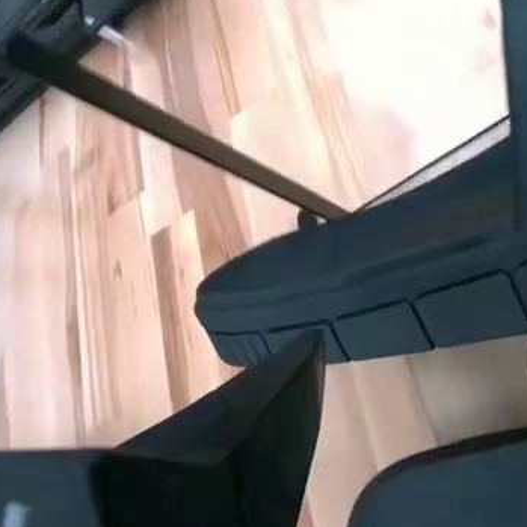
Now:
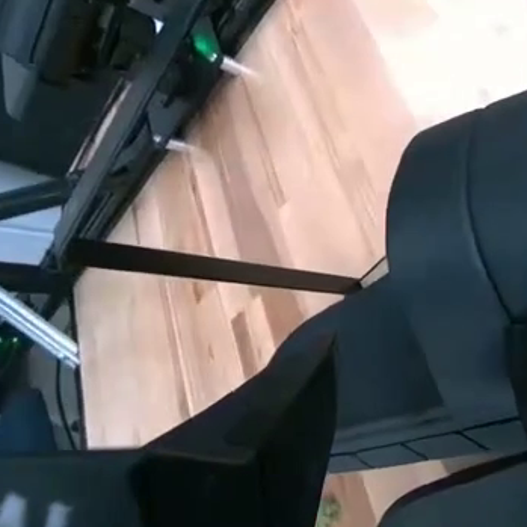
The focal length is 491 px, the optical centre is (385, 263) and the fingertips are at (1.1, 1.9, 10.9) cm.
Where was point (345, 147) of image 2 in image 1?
[321, 57]
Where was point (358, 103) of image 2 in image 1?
[343, 14]
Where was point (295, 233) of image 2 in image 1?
[248, 148]
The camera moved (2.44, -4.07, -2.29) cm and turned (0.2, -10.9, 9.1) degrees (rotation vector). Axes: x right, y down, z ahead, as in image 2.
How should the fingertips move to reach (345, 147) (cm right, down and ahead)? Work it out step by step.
Same point in image 1: (321, 57)
Lens distortion: small
Without the rotation = (321, 57) rotated by (-0.2, 10.9, -9.1) degrees = (383, 67)
Parallax in y = 67 − 147 = -80 px
Pixels from centre = 67 − 263 = -196 px
Depth = (focal length × move down − pixels from centre × move ahead) ÷ parallax = (491 × (-4.07) − (-196) × (-2.29)) ÷ (-80) = (-1998.37 − 448.84) ÷ (-80) = -2447.21 ÷ (-80) = 30.6 cm
Right of the camera = (x − centre x) × depth ÷ focal length = (345 − 385) × 30.6 ÷ 491 = -2.5 cm
Down from the camera = (y − centre y) × depth ÷ focal length = (147 − 263) × 30.6 ÷ 491 = -7.2 cm
Offset = (right, down, depth) − fingertips = (-2.5, -7.2, 30.6) − (1.1, 1.9, 10.9) = (-3.6, -9.1, 19.7) cm
Between the fingers? no
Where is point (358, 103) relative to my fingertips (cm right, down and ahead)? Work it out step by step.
Same point in image 1: (343, 14)
Lens distortion: small
Without the rotation = (343, 14) rotated by (-0.2, 10.9, -9.1) degrees = (398, 20)
Parallax in y = 20 − 103 = -83 px
Pixels from centre = 20 − 263 = -243 px
Depth = (focal length × move down − pixels from centre × move ahead) ÷ parallax = (491 × (-4.07) − (-243) × (-2.29)) ÷ (-83) = (-1998.37 − 556.47) ÷ (-83) = -2554.84 ÷ (-83) = 30.8 cm
Right of the camera = (x − centre x) × depth ÷ focal length = (358 − 385) × 30.8 ÷ 491 = -1.7 cm
Down from the camera = (y − centre y) × depth ÷ focal length = (103 − 263) × 30.8 ÷ 491 = -10.0 cm
Offset = (right, down, depth) − fingertips = (-1.7, -10.0, 30.8) − (1.1, 1.9, 10.9) = (-2.8, -11.9, 19.9) cm
Between the fingers? no
